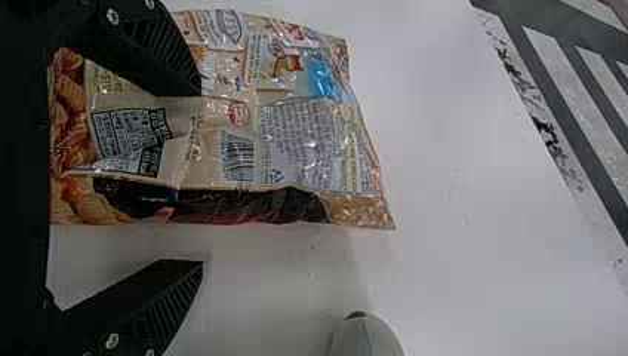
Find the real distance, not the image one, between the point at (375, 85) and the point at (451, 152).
Best guess: 0.105m.

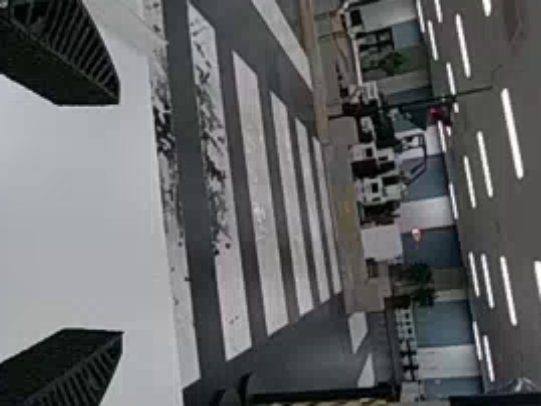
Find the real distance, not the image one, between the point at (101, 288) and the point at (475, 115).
Best guess: 8.959m.

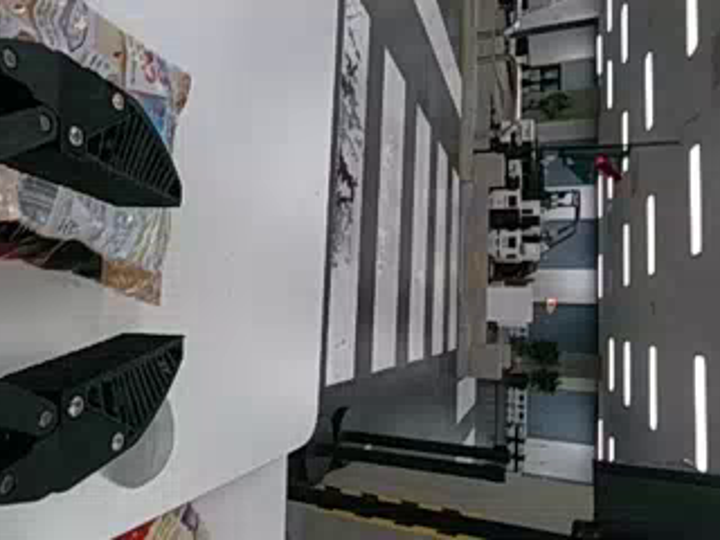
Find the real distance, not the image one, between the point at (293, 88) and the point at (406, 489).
Best guess: 2.365m.

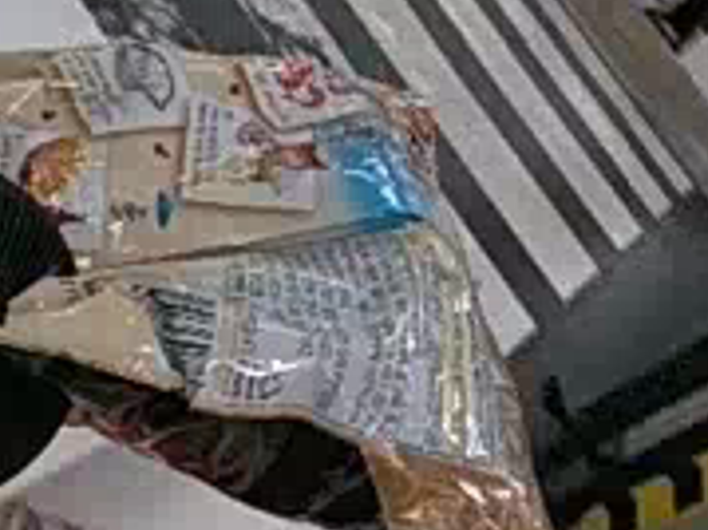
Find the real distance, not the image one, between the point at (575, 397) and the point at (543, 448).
Best guess: 0.484m.

